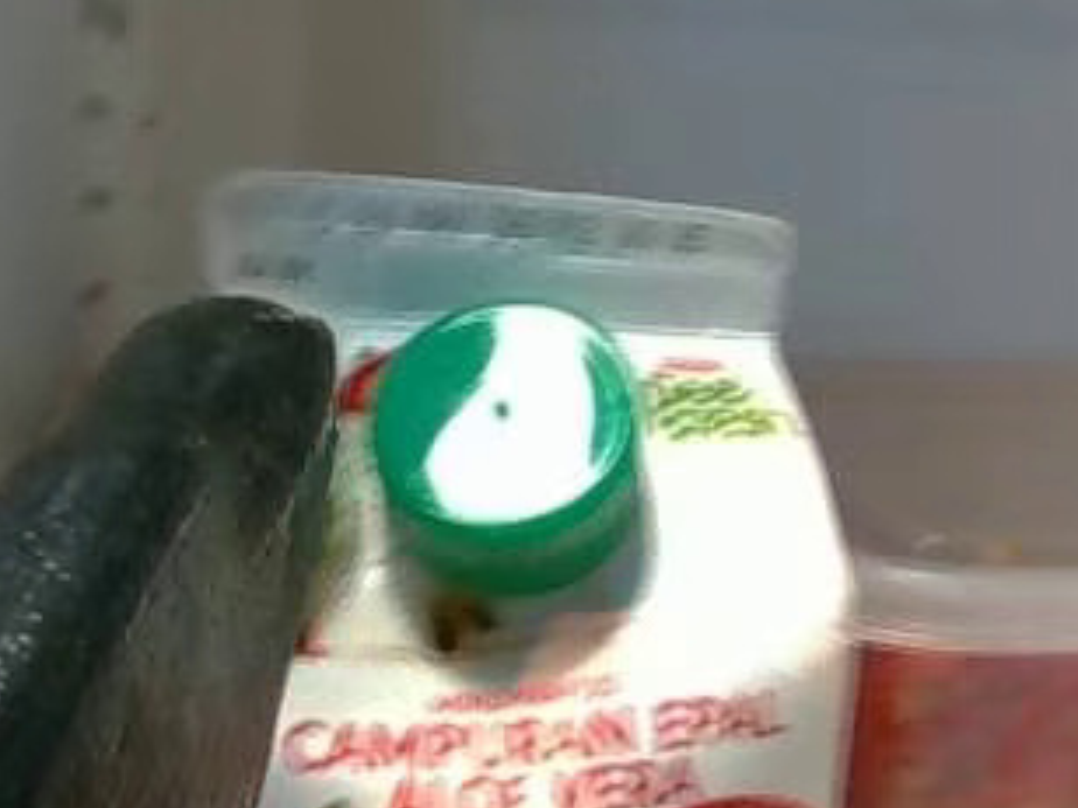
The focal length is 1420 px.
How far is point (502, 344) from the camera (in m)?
0.13
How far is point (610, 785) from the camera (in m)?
0.13
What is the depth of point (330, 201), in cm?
13.7
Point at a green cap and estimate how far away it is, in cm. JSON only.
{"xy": [502, 407], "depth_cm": 12.8}
